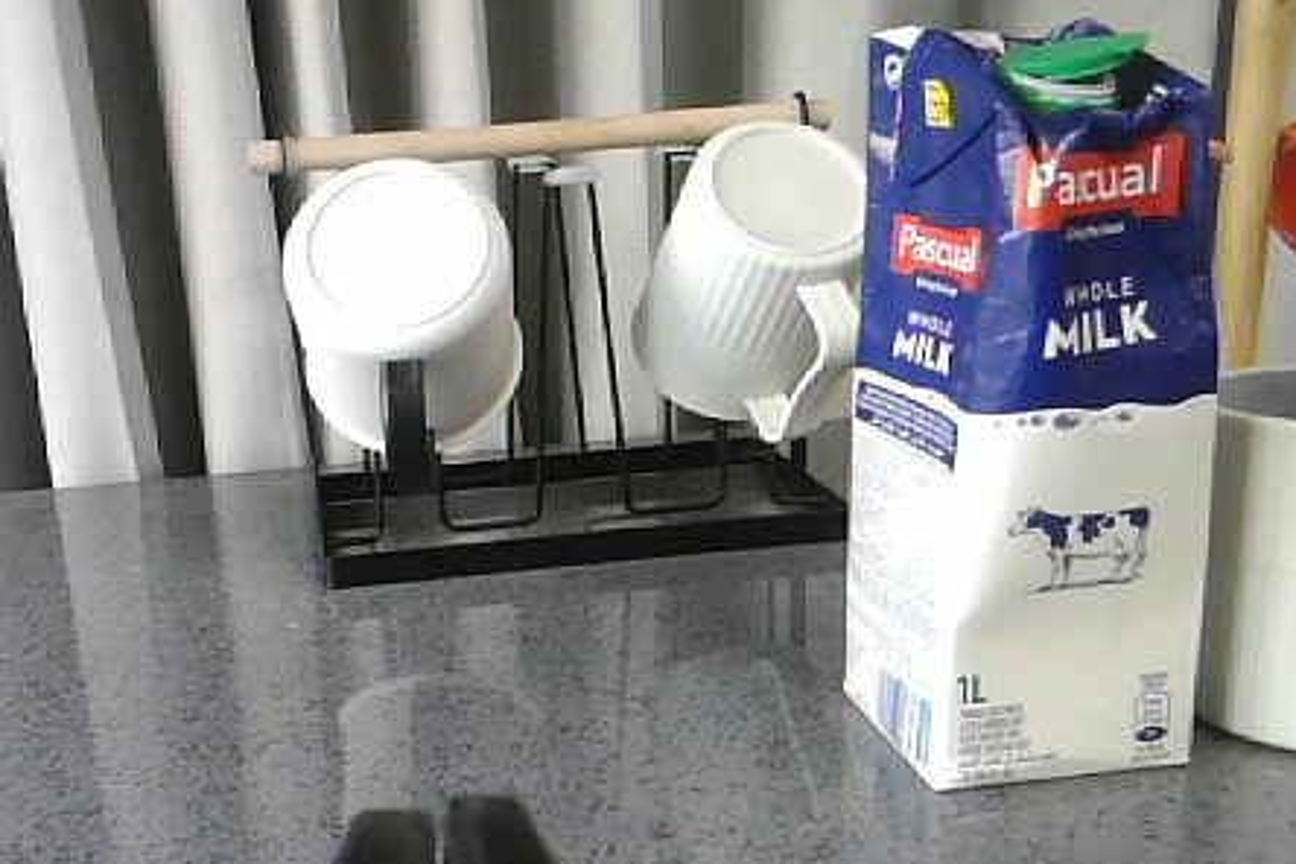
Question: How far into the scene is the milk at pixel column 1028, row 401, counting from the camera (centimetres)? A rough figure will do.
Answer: Approximately 35 cm

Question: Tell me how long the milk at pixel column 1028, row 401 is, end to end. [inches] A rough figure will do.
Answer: Approximately 8 in

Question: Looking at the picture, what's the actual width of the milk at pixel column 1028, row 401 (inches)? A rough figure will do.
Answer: Approximately 4 in

